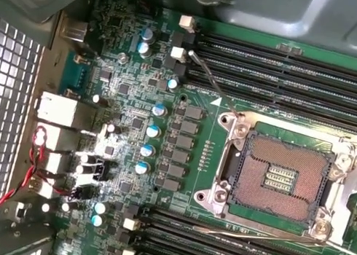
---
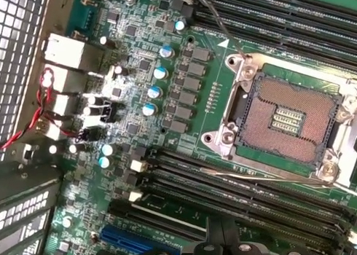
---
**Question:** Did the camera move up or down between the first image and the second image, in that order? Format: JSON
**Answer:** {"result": "down"}

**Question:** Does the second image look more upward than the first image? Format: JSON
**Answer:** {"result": "no"}

